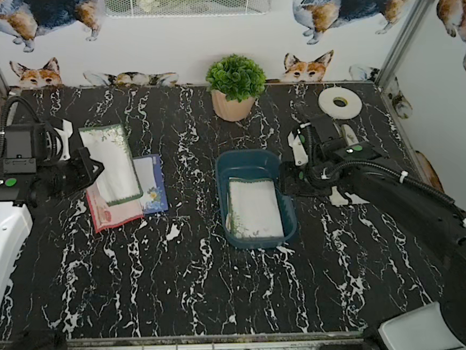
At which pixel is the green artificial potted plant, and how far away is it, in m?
(238, 77), 1.018 m
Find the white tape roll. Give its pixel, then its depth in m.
(325, 103), 1.194 m
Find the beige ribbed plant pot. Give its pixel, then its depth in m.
(232, 110), 1.096 m
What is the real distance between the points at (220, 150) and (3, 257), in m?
0.688
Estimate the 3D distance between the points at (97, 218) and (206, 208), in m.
0.263
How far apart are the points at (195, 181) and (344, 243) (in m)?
0.375
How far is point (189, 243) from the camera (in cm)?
92.1
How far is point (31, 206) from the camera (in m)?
0.565
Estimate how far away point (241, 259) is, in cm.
89.6
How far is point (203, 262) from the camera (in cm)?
89.1
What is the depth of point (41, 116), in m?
1.179
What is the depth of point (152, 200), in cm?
98.6
